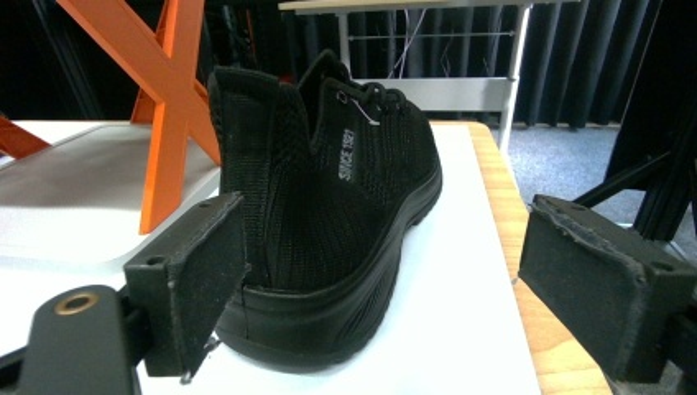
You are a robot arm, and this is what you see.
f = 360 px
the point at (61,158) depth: 37.7 cm
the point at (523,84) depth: 197.5 cm
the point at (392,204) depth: 20.0 cm
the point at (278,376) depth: 15.8 cm
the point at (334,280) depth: 15.2 cm
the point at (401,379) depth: 15.4 cm
